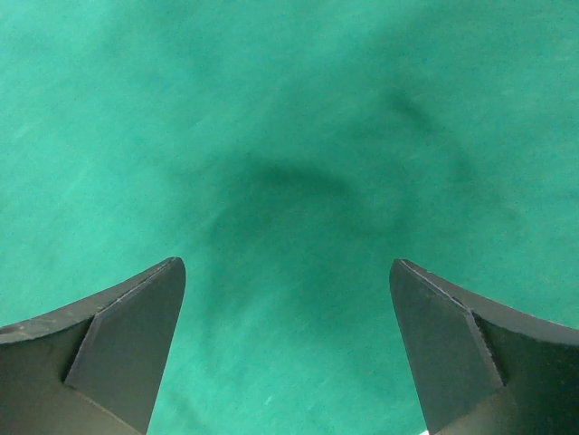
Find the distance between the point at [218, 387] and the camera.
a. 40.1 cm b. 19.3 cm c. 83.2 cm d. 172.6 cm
b
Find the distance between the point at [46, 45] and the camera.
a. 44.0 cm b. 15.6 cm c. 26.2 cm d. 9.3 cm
b
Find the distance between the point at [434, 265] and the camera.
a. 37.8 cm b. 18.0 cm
b
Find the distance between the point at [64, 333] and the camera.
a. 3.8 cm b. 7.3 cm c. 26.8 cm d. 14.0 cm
b
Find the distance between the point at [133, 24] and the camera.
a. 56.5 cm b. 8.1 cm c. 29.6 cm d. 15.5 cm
d
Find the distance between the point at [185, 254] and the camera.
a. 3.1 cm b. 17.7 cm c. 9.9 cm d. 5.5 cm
b
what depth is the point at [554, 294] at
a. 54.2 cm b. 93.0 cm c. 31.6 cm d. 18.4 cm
d
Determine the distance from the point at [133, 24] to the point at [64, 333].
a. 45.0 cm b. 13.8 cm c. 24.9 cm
b
